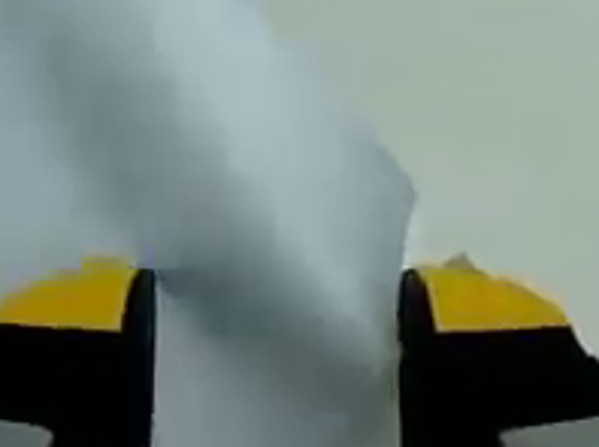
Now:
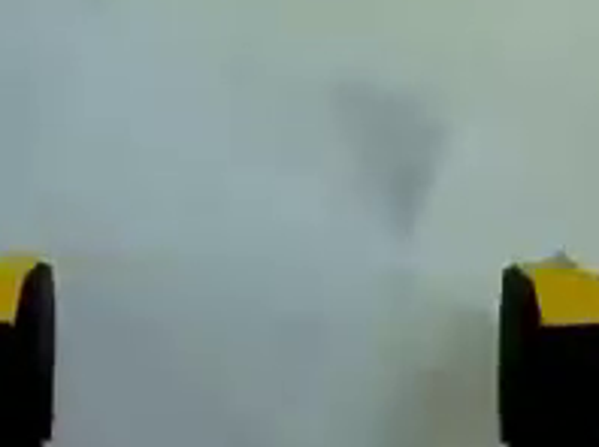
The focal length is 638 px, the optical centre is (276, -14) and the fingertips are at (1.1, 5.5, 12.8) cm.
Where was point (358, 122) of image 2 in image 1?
[494, 163]
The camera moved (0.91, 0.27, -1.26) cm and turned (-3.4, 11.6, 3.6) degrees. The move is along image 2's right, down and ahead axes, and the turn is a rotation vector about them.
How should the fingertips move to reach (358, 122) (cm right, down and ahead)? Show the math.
Match in image 1: (494, 163)
Lens distortion: too large to triangulate
Depth ~ 16.3 cm
Right of the camera = (x - centre x) * depth / focal length = (358 - 276) * 16.3 / 638 = 2.1 cm
Down from the camera = (y - centre y) * depth / focal length = (122 - (-14)) * 16.3 / 638 = 3.5 cm
From the fingertips = (right, down, depth) - fingertips = (2.1, 3.5, 16.3) - (1.1, 5.5, 12.8) = (1.0, -2.0, 3.5) cm
Between the fingers? no
